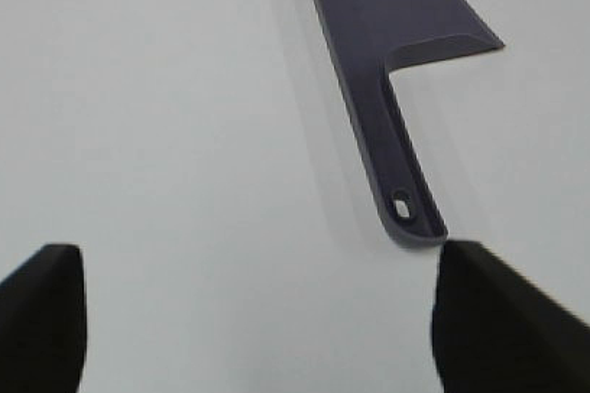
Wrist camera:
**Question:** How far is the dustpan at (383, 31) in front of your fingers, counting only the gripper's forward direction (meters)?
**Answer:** 0.398

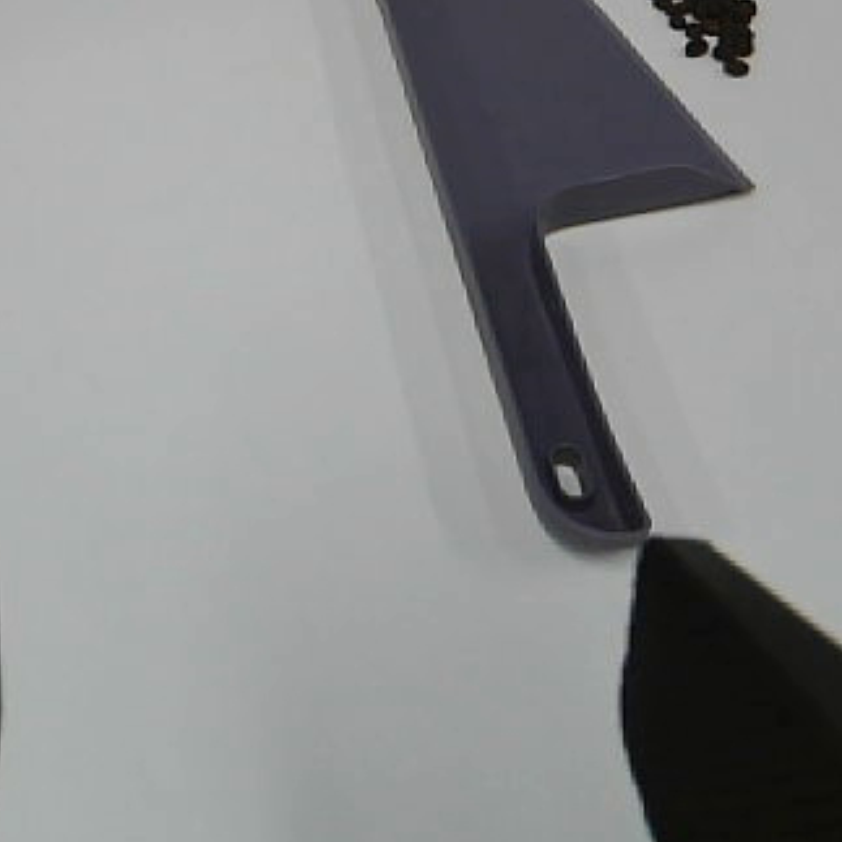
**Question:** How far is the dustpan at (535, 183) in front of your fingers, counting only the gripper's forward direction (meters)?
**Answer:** 0.386

